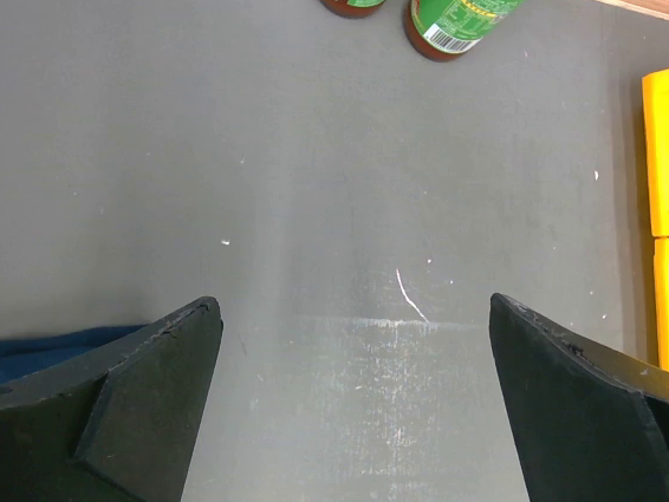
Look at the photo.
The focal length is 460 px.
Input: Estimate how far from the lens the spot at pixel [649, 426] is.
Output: It's roughly 6.5 cm from the lens.
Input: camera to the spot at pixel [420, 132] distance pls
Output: Roughly 30.7 cm from the viewpoint.
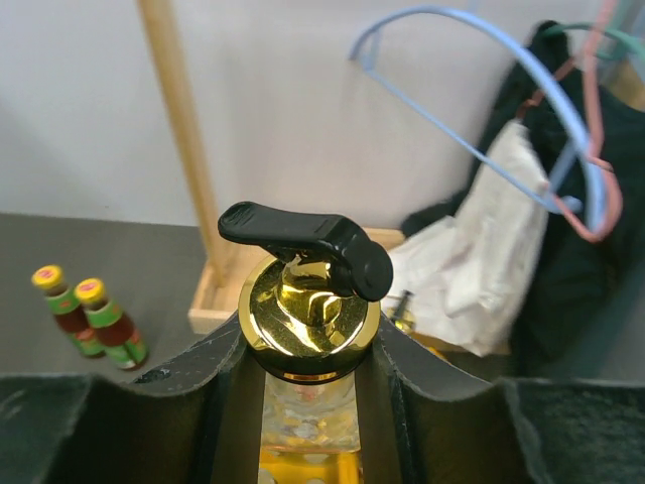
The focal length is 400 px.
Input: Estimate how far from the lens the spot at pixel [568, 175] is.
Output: It's roughly 36.0 cm from the lens.
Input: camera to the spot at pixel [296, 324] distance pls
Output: Roughly 10.3 cm from the viewpoint.
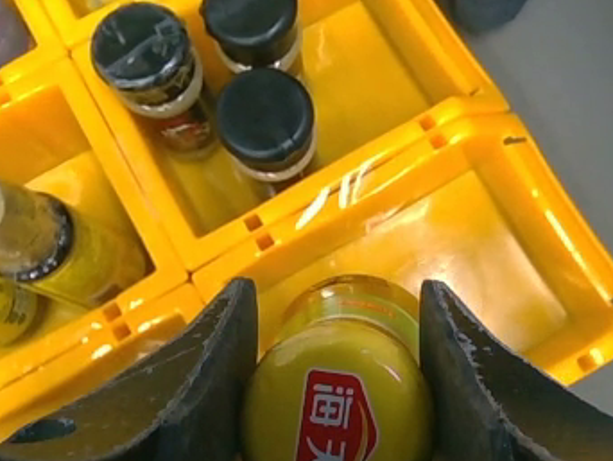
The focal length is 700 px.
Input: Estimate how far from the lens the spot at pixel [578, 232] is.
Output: It's roughly 33.6 cm from the lens.
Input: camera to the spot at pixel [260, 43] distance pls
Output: Roughly 29.4 cm from the viewpoint.
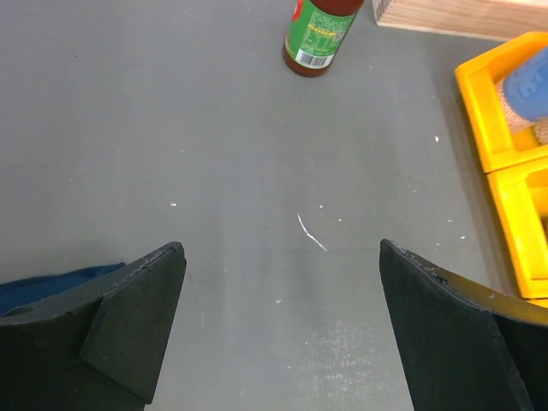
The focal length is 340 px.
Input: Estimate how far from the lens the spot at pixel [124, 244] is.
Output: It's roughly 26.5 cm from the lens.
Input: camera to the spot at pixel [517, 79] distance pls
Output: Roughly 32.0 cm from the viewpoint.
